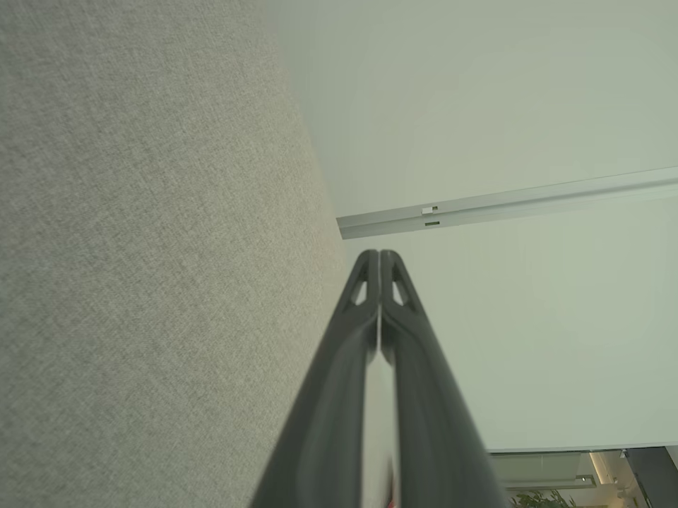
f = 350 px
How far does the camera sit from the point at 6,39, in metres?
0.129

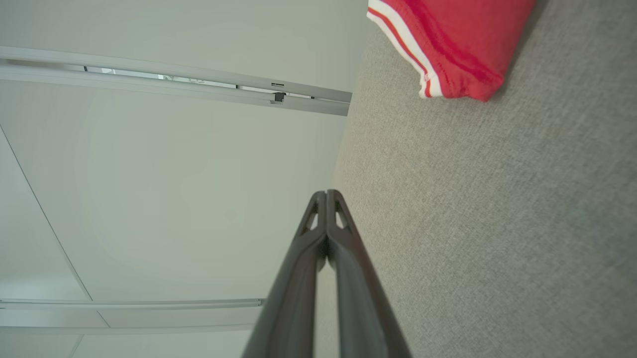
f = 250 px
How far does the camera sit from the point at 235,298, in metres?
1.136

